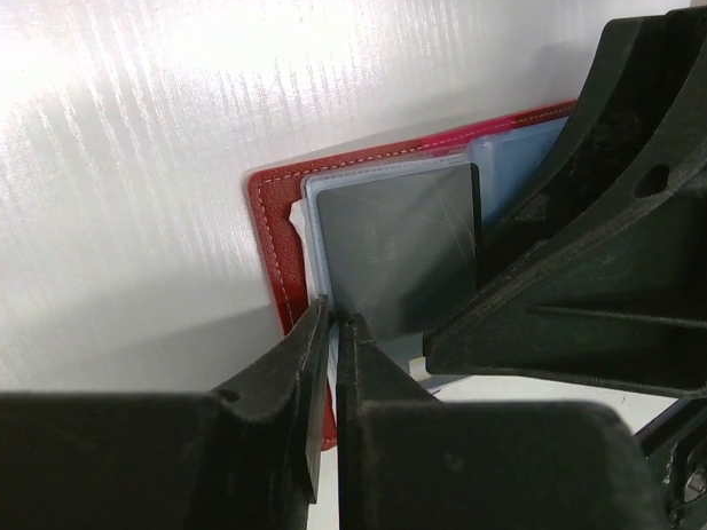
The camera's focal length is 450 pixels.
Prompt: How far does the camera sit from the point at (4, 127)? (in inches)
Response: 4.1 inches

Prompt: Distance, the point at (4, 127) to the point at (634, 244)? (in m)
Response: 0.161 metres

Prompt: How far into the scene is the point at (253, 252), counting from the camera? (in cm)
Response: 13.9 centimetres

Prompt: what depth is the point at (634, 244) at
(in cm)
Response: 12.1 centimetres

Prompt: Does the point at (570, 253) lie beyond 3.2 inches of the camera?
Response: Yes

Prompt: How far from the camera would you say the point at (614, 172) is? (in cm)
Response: 14.5 centimetres

